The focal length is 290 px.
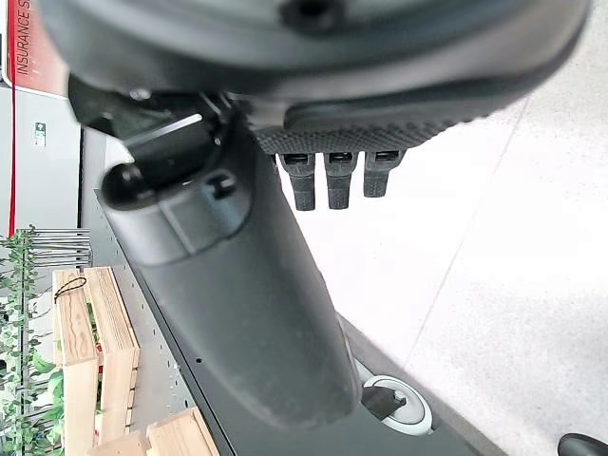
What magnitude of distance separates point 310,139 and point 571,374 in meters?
0.56

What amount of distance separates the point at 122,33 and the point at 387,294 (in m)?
0.63

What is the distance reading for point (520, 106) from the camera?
0.45 m

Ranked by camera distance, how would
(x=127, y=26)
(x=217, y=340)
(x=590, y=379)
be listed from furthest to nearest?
(x=590, y=379) → (x=217, y=340) → (x=127, y=26)

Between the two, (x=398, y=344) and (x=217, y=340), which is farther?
(x=398, y=344)

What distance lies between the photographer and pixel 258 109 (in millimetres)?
56

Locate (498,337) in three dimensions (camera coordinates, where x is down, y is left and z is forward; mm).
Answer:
(165, -327, 471)

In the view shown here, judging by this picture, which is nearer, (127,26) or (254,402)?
(127,26)

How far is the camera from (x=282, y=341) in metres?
0.06

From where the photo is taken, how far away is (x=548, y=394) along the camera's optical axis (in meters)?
0.42

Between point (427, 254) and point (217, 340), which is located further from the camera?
point (427, 254)

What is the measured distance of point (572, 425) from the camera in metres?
0.40

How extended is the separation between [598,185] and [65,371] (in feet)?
3.26

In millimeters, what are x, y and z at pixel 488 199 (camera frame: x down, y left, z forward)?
(-65, -316, 478)

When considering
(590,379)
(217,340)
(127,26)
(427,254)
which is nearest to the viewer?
(127,26)

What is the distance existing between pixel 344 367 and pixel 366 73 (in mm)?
70

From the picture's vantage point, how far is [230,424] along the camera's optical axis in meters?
0.43

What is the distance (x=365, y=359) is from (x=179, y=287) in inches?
27.00

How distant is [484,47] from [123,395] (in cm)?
89.3

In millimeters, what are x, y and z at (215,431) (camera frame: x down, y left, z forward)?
(282, 124, 417)

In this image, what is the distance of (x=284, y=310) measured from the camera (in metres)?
0.06

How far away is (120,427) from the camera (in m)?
0.71

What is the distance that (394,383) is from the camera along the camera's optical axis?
0.59 m
